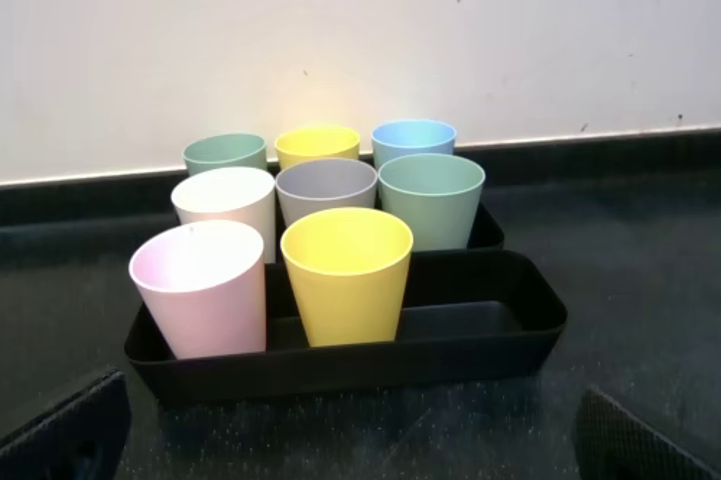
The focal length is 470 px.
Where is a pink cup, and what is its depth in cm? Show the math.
Location: (197, 265)
Edges: (193, 223), (205, 355)
Size in the image = √((205 - 193)² + (355 - 223)²) = 133 px
Actual size ≈ 8.4 cm
Depth = focal length · actual size / size in the image = 470 · 8.4 / 133 = 29.7 cm
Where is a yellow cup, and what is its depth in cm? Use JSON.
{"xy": [347, 245], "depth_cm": 31.4}
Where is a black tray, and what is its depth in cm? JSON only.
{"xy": [483, 315], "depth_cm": 34.0}
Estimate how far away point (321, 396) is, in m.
0.290
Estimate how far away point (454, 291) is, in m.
0.346
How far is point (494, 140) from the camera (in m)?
0.480
